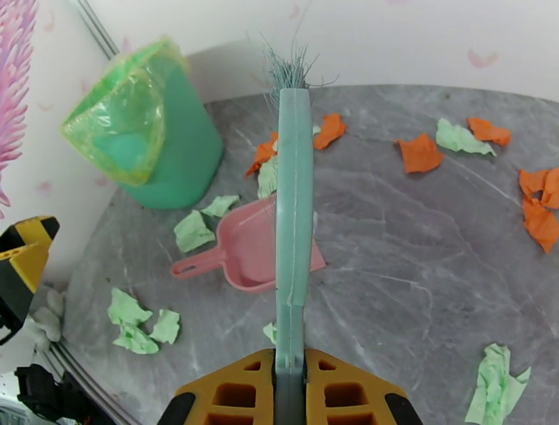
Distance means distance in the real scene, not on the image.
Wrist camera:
distance between the spot at pixel (237, 52) and the spot at pixel (407, 258) - 54.8 cm
distance from camera to the spot at pixel (352, 255) - 36.5 cm
range delta the spot at pixel (151, 375) minus the spot at pixel (45, 239) - 10.9 cm
the spot at pixel (386, 315) depth from viewpoint - 30.7 cm
